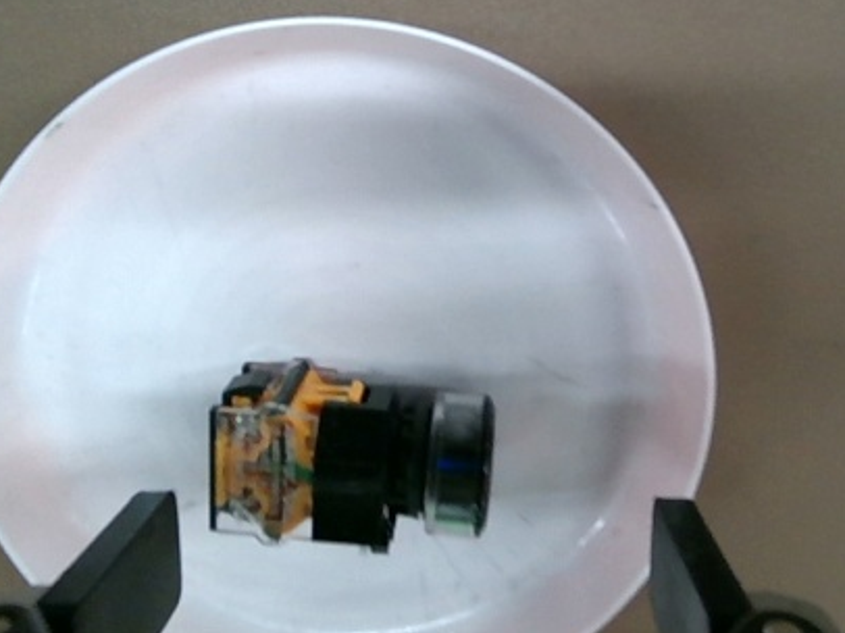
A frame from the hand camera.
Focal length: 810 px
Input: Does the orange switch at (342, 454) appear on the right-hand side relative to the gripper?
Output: No
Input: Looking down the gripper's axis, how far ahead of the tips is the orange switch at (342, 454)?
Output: 2.3 cm
